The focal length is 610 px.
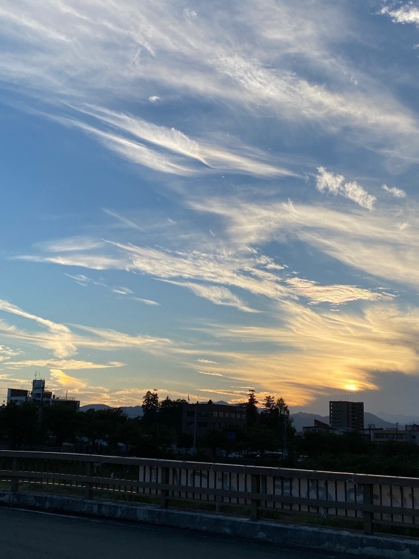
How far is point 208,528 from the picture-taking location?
10891 millimetres

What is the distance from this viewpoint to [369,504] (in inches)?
368

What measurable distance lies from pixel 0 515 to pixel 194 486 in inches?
167

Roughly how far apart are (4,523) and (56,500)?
6.78 feet

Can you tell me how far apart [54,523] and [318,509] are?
502 cm

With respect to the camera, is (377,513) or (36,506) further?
(36,506)

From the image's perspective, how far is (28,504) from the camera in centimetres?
1373

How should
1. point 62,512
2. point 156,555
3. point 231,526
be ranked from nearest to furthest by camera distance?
point 156,555, point 231,526, point 62,512

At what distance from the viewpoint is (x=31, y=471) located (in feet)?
47.3

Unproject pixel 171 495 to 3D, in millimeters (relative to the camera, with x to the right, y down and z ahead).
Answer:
(-737, 4200, 11805)

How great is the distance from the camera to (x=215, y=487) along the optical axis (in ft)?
36.9

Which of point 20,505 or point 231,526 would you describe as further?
point 20,505

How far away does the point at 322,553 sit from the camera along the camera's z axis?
923cm

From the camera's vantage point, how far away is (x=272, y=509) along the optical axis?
1047cm

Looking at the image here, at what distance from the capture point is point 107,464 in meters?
13.3

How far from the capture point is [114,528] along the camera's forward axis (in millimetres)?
11008

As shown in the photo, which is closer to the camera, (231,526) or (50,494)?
(231,526)

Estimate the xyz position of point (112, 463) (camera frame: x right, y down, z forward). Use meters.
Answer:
(-2.06, 3.90, 12.88)

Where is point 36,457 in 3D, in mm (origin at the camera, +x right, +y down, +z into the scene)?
(-4066, 4176, 14234)

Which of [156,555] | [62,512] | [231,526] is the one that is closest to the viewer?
[156,555]

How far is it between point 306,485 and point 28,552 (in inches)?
175

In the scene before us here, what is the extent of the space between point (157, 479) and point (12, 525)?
281 cm

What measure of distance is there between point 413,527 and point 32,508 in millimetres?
8464
